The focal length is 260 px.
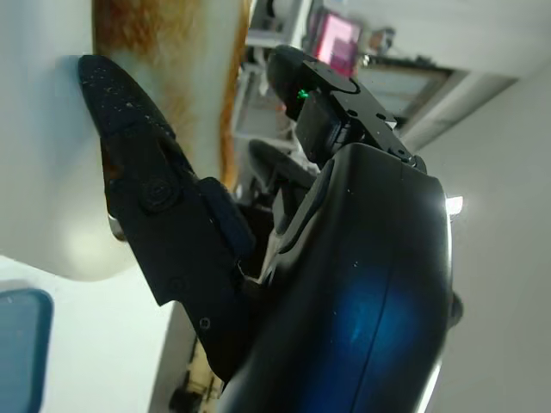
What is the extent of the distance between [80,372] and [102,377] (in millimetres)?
61

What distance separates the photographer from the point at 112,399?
413 millimetres

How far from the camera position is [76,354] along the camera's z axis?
315mm

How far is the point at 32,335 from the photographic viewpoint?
0.248m

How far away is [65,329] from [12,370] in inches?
2.39

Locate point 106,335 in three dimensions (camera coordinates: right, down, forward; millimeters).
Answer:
(-228, 190, 365)

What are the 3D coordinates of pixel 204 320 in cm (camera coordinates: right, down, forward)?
(-1.6, 3.1, 6.7)

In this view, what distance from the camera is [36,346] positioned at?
253 millimetres

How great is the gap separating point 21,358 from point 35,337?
2.0cm

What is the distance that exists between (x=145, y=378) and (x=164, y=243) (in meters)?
0.595

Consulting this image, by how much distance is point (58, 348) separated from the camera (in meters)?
0.286

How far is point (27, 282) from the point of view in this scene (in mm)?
237

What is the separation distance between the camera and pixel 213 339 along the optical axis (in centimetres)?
6.6

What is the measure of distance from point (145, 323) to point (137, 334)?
0.080 feet

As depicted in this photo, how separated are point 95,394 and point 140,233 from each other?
45.6cm

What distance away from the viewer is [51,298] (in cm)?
25.4

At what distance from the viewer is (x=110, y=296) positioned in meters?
0.356

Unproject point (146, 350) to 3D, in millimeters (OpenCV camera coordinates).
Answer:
(-229, 285, 493)
